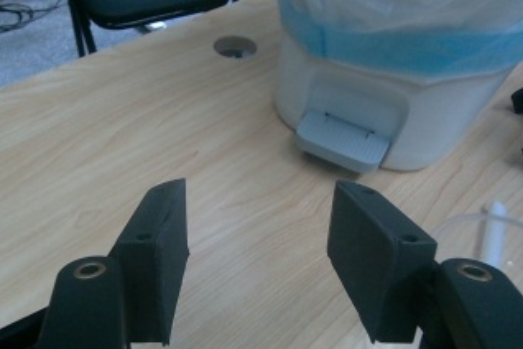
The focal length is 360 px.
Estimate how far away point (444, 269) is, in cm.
7.0
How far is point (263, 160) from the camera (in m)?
0.30
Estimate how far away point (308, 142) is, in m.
0.27
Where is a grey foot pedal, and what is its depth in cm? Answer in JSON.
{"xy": [349, 145], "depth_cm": 26.8}
